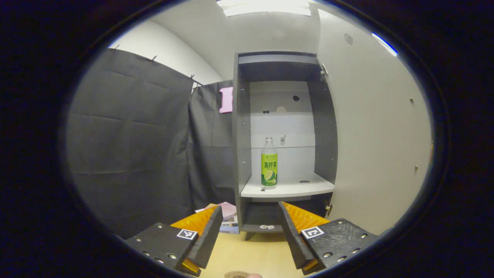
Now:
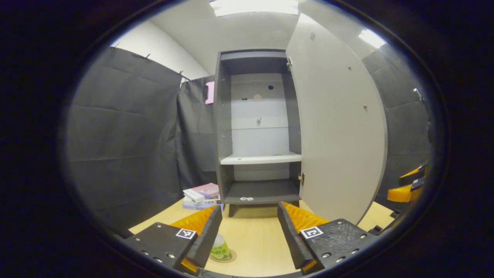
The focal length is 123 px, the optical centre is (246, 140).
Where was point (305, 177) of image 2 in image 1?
[332, 208]
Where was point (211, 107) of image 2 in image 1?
[227, 119]
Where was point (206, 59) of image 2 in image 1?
[219, 62]
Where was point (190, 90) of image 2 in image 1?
[202, 96]
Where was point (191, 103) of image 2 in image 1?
[203, 111]
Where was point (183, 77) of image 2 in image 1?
[194, 82]
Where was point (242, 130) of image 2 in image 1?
[263, 149]
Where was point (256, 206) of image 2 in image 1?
[275, 234]
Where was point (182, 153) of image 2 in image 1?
[194, 167]
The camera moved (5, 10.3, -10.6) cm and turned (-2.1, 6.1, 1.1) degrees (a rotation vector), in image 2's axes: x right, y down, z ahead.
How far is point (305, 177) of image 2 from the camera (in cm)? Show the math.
Same point in image 1: (332, 208)
Lens distortion: too large to triangulate
Depth ≈ 46.2 cm
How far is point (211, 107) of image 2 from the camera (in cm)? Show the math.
Same point in image 1: (227, 119)
Lens distortion: too large to triangulate
Depth ≈ 120.3 cm
